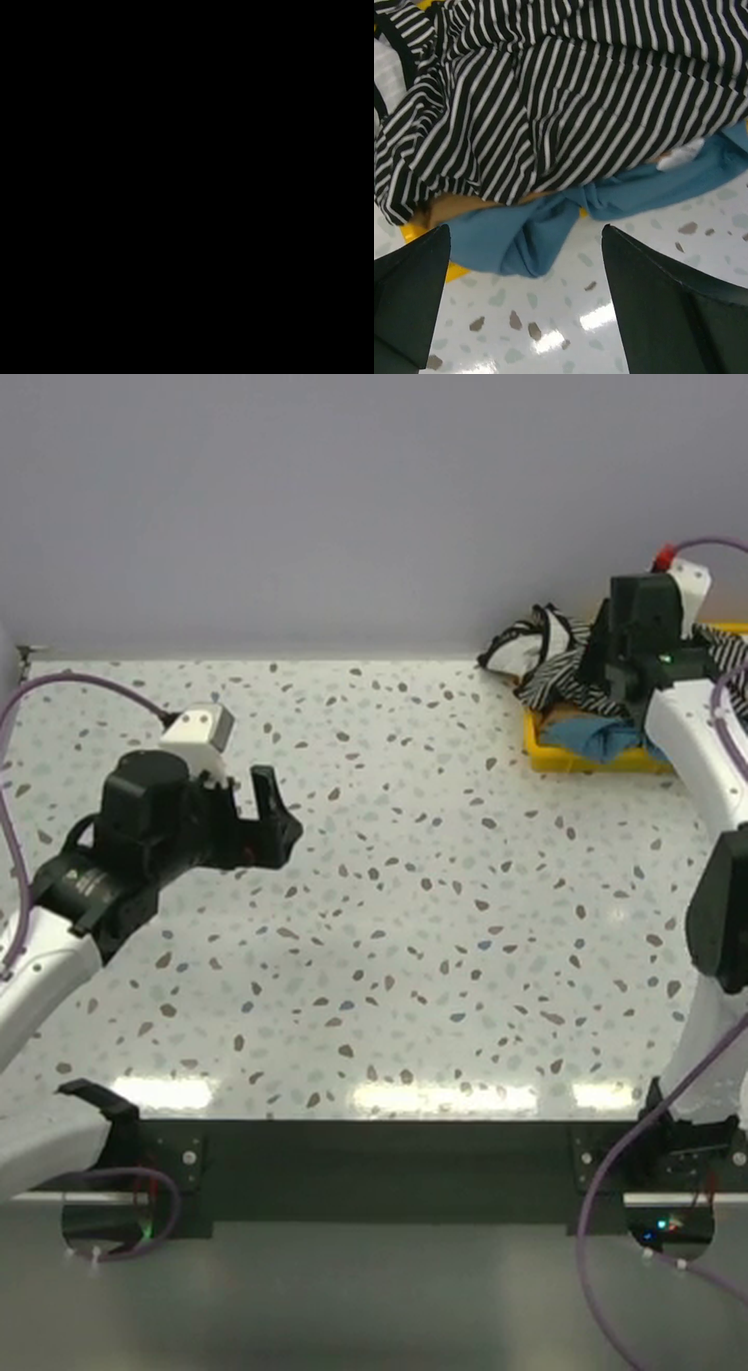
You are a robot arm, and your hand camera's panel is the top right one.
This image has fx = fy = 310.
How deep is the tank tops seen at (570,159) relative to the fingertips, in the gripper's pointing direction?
Around 72 millimeters.

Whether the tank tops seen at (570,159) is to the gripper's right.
Yep.

